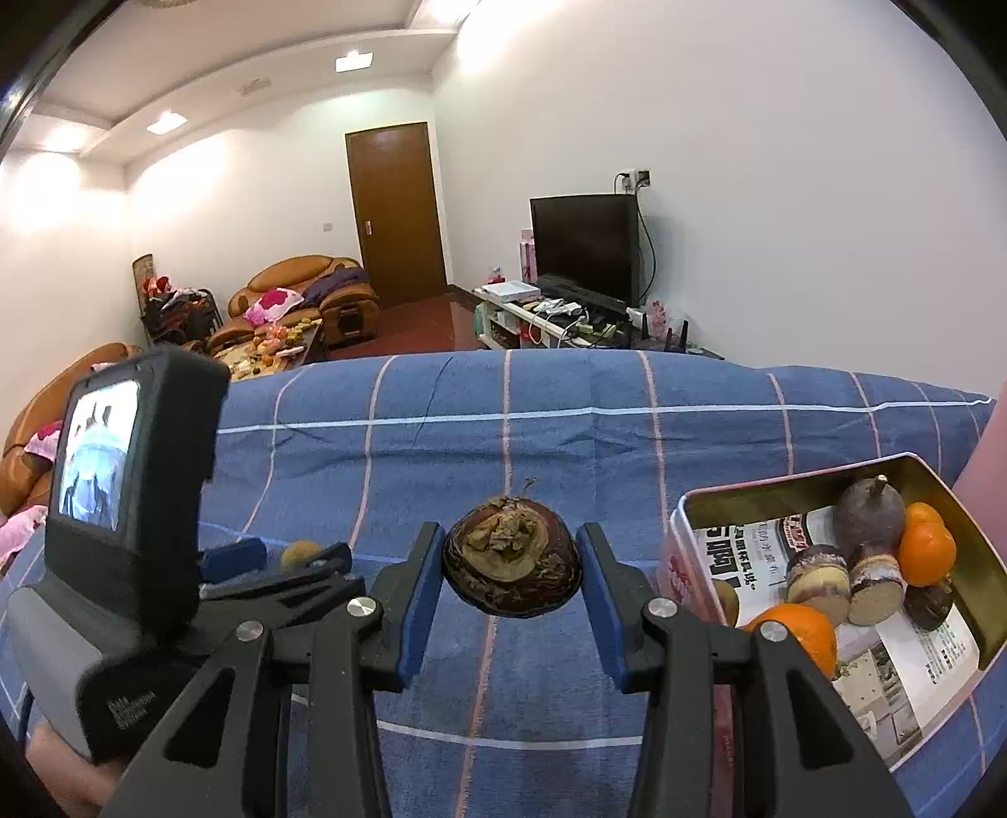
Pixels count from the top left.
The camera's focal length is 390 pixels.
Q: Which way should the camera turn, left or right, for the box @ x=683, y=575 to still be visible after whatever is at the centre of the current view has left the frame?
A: Right
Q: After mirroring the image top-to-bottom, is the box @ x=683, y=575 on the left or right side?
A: Right
